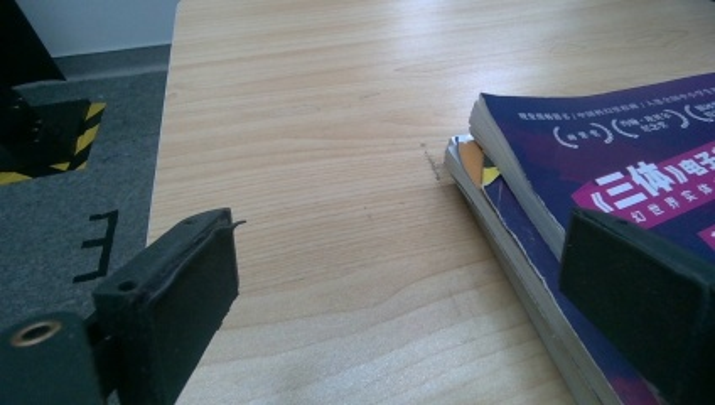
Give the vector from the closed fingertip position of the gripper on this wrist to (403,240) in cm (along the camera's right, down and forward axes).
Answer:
(1.2, 1.0, 5.9)

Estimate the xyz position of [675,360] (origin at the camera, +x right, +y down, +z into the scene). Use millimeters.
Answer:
(59, 29, 68)

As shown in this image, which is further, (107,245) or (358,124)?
(107,245)

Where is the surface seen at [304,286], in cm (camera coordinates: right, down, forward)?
(-2.3, 3.6, 15.8)

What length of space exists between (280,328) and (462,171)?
0.104m

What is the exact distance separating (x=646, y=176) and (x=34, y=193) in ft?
4.173

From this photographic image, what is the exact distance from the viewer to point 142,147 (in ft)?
3.527

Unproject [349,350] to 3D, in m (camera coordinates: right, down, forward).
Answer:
(-0.003, 0.057, 0.141)

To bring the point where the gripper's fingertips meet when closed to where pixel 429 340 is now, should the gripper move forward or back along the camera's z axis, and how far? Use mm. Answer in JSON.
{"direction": "forward", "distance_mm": 30}

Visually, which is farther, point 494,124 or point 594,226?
point 494,124

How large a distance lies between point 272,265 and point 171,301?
102 millimetres

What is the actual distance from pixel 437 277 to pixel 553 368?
0.054 m

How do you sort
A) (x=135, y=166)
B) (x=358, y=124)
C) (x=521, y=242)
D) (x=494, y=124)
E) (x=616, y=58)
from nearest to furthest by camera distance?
(x=521, y=242), (x=494, y=124), (x=358, y=124), (x=616, y=58), (x=135, y=166)

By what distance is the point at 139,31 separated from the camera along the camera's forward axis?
125.7 centimetres

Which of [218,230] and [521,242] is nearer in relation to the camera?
[218,230]

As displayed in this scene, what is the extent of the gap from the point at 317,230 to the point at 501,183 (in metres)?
0.086

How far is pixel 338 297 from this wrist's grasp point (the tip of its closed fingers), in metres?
0.055

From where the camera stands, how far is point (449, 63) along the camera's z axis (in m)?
0.272

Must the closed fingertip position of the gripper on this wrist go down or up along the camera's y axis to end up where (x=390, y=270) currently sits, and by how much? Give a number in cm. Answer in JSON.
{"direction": "down", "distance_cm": 2.3}

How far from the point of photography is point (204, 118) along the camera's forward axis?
230 mm

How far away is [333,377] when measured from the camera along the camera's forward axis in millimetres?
135

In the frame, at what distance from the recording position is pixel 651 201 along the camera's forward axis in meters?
0.145

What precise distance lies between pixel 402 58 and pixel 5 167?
1236mm

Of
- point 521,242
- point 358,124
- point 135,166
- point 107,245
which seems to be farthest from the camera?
point 135,166

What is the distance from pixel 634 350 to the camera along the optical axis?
0.076m

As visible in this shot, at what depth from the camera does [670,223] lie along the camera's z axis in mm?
138

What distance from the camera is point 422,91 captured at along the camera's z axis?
24.8 centimetres
